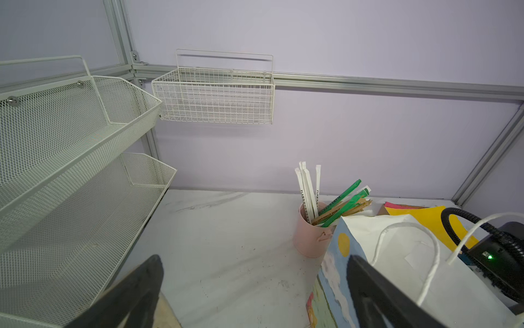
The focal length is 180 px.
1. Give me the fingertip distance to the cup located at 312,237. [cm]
Close to 42.1 cm.
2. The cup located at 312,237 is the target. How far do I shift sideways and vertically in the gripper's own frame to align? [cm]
Shift 14.4 cm right and 28.3 cm down.
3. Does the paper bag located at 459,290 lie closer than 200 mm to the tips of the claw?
no
